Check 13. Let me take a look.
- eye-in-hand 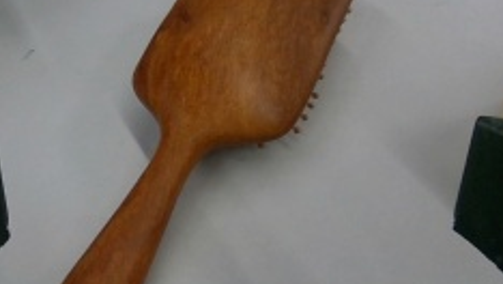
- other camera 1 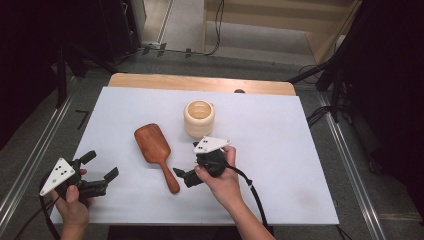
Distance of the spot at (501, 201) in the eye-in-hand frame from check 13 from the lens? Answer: 0.087 m
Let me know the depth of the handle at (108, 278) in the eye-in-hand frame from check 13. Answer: 0.167 m
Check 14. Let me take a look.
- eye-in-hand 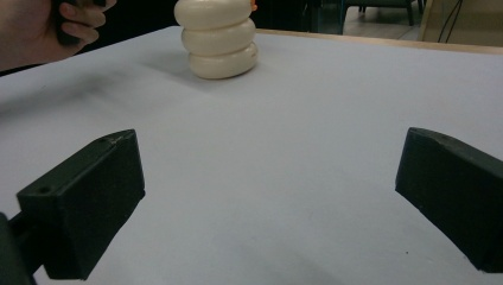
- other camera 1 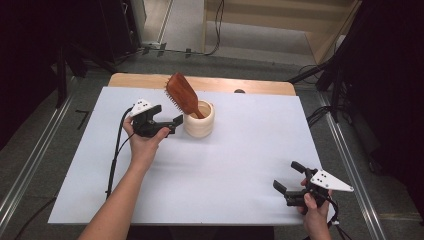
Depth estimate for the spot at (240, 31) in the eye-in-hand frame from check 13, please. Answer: 0.212 m
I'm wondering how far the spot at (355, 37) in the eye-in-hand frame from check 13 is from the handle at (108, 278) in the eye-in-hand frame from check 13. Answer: 0.197 m
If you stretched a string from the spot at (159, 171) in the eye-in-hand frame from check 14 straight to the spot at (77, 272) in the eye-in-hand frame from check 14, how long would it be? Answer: 0.155 m
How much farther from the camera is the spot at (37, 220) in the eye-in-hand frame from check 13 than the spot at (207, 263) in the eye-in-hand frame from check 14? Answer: 0.060 m
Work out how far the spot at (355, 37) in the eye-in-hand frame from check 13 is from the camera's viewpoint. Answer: 0.283 m
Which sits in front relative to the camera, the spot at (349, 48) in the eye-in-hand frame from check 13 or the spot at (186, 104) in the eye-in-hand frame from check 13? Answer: the spot at (186, 104) in the eye-in-hand frame from check 13
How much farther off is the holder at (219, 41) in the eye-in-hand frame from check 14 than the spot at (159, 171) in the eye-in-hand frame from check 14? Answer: 0.111 m
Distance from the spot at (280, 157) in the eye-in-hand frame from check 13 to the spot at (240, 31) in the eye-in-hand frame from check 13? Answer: 0.063 m
